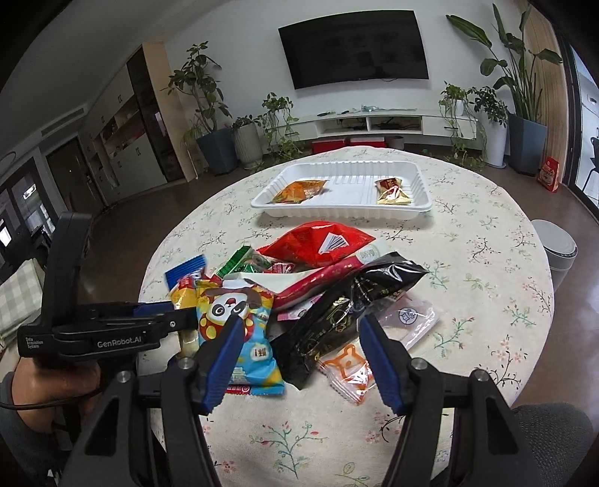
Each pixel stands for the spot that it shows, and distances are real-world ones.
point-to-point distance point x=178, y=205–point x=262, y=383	2500 millimetres
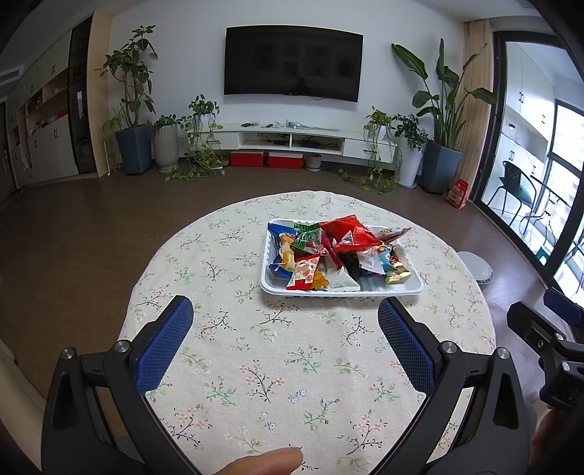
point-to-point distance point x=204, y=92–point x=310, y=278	2322 millimetres
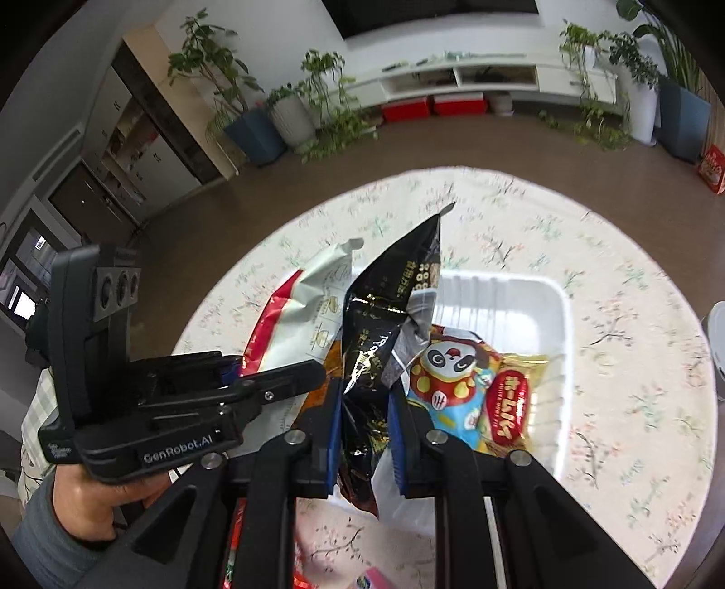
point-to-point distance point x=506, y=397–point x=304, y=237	322 millimetres
